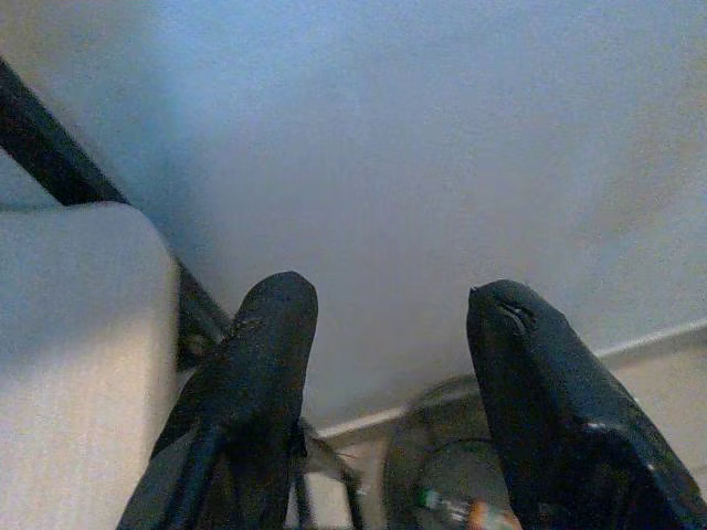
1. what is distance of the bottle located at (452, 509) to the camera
Roughly 74.2 cm from the viewpoint.
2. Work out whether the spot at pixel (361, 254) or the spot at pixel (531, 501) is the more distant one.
The spot at pixel (361, 254).
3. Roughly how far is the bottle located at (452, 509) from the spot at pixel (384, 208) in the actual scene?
Roughly 60.6 cm.
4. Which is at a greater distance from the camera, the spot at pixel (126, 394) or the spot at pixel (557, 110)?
My answer is the spot at pixel (557, 110).
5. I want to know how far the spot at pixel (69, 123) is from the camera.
Somewhere near 23.6 cm.
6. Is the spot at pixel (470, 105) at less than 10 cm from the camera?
no
